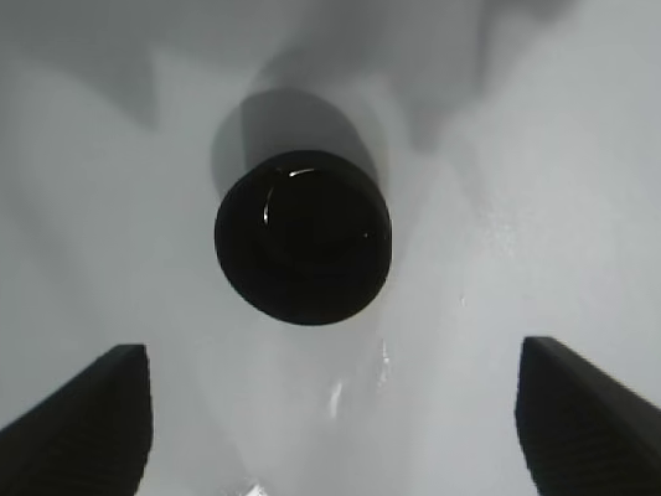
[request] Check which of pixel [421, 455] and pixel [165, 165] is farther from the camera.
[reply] pixel [421, 455]
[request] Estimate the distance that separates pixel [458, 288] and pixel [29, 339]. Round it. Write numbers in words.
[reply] eighteen centimetres
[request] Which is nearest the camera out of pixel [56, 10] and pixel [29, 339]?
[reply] pixel [56, 10]
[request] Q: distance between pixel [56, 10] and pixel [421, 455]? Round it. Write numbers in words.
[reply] twenty-one centimetres
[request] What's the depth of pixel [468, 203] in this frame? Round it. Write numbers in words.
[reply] twenty-one centimetres
